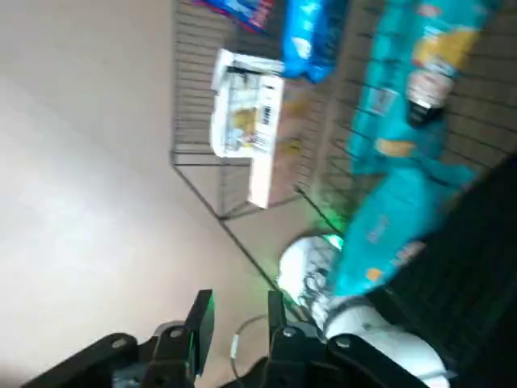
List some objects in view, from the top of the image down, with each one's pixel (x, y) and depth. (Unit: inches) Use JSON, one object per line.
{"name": "blue snack bag", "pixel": [302, 16], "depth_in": 12.1}
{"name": "blue snack bag", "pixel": [329, 31], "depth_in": 12.8}
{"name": "white cardboard box", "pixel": [283, 105], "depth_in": 13.5}

